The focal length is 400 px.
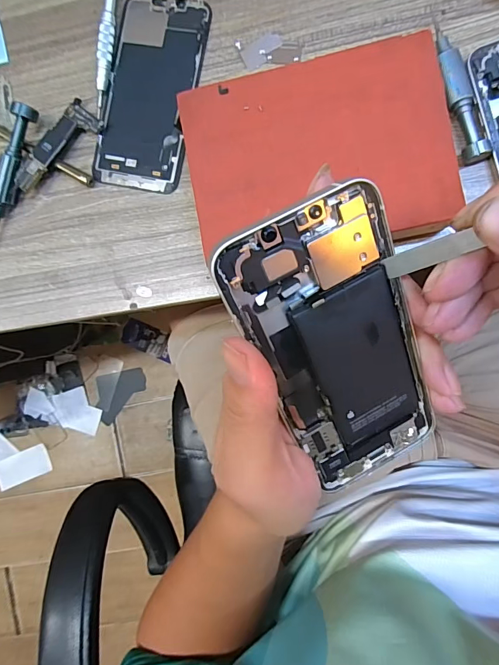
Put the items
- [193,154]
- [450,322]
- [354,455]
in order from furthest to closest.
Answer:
[193,154] > [354,455] > [450,322]

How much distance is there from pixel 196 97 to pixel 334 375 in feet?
0.640

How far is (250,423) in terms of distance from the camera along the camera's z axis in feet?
0.533

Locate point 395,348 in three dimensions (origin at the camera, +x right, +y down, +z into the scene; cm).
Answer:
(6.7, 0.7, 18.0)

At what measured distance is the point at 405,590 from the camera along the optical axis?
10.45 inches

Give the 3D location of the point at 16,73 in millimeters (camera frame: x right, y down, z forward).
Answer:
(-180, -202, 309)

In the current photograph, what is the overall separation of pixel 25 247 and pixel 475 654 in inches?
15.54

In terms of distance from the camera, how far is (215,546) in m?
0.259

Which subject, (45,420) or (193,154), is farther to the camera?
(45,420)

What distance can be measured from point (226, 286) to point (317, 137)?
14.6 cm

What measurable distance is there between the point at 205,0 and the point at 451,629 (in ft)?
1.465

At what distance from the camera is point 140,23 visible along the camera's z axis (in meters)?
0.290

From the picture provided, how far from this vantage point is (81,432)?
3.689 ft

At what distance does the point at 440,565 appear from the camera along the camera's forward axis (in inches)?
11.19

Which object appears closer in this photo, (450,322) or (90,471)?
(450,322)

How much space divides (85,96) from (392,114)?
0.225 m

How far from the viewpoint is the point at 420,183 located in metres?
0.229

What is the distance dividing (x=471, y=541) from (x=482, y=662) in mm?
83

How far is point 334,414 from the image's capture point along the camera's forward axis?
19.1cm

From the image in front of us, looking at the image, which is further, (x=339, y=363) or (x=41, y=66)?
(x=41, y=66)

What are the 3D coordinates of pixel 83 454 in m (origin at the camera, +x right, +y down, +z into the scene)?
(-0.449, 0.329, 1.140)

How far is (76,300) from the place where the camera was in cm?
31.3

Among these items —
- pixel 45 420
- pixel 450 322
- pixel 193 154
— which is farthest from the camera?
pixel 45 420
